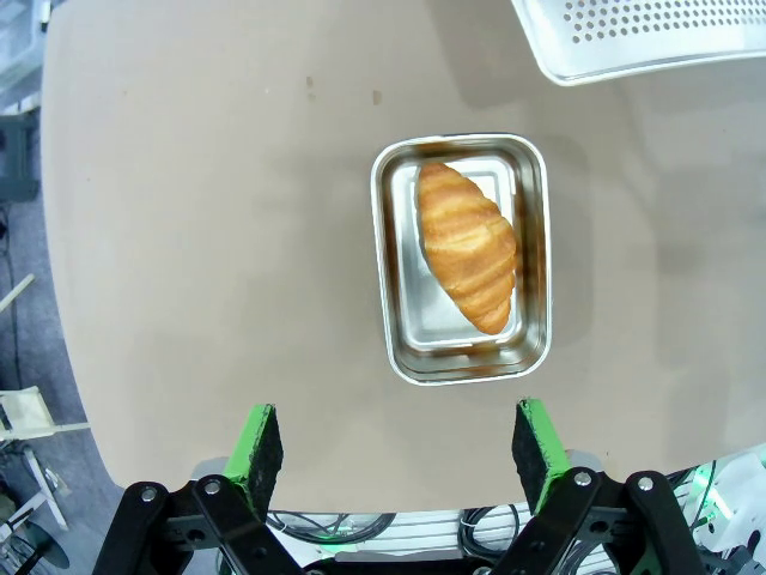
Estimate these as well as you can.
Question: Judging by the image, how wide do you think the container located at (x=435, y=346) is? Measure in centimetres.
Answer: Probably around 13.5 centimetres.

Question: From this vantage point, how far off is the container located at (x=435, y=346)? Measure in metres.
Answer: It's 0.383 metres away.

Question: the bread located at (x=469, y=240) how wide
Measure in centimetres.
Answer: 7.0 centimetres wide.

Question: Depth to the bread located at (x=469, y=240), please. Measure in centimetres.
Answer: I'd say 31.3 centimetres.

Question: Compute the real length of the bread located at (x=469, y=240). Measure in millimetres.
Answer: Estimated 122 millimetres.

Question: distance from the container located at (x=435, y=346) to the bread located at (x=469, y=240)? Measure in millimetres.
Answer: Straight line: 113 millimetres.

